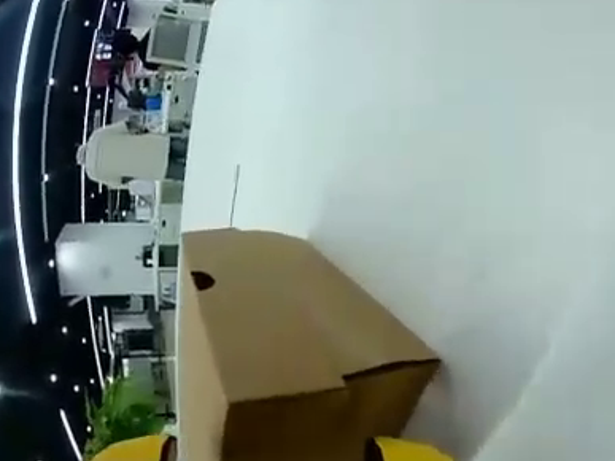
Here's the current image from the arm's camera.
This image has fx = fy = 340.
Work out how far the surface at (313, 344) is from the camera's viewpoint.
Around 124 millimeters.

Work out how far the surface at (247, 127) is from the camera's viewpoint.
Around 409 millimeters.

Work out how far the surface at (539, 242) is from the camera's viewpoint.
Around 97 millimeters.

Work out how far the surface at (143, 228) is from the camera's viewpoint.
Around 5528 millimeters.

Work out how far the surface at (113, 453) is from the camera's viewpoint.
Around 73 millimeters.

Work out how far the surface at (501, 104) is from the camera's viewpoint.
Around 111 millimeters.

